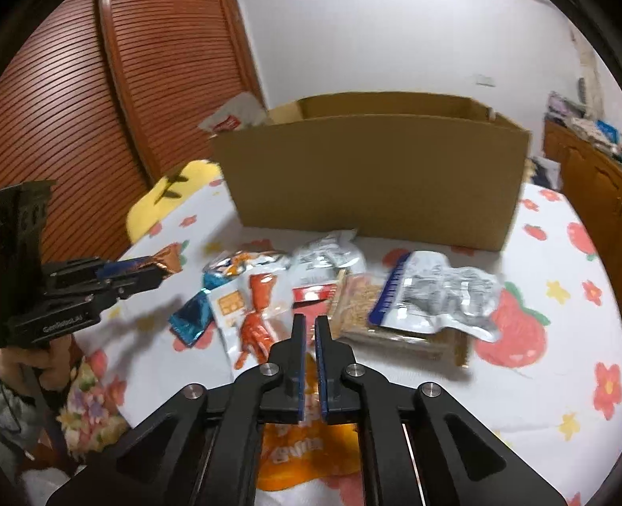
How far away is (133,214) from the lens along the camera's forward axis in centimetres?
60.0

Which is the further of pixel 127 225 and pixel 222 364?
pixel 127 225

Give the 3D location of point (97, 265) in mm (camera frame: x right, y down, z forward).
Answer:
(-195, 11, 161)

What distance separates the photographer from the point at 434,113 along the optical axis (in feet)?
1.00

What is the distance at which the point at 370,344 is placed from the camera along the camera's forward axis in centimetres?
15.6

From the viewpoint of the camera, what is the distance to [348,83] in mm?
1648

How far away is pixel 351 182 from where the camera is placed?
0.674ft

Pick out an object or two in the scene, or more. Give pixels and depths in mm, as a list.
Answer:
- silver-and-blue pouch [432, 300]: 132 mm
- orange-and-white crayfish snack pouch [254, 312]: 173 mm
- cracker pack [361, 308]: 160 mm
- blue candy wrapper [192, 319]: 189 mm

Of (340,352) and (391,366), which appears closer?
(340,352)

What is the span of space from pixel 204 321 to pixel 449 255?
0.23 m

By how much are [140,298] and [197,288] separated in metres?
0.08

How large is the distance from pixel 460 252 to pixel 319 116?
12.87 inches

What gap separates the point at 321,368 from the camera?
8.5 centimetres

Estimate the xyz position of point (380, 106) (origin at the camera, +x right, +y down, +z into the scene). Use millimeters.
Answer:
(112, -239, 335)

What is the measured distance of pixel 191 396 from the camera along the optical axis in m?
0.06

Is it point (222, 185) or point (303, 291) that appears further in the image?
point (222, 185)

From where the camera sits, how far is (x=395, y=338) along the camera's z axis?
13.6cm

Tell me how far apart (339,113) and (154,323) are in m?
0.41
